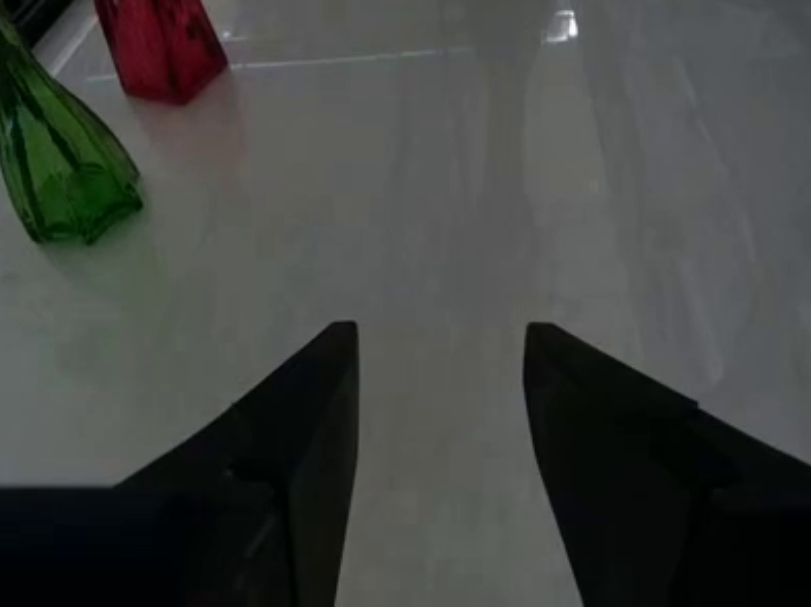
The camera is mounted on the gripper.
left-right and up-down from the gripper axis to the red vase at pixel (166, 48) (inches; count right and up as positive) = -5.6, 1.1
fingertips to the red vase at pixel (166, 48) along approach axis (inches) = 12.3
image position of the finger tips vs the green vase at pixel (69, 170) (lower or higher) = lower
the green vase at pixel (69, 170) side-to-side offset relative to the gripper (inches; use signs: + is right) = -6.2
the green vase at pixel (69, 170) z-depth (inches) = 12.0
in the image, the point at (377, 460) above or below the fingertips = below
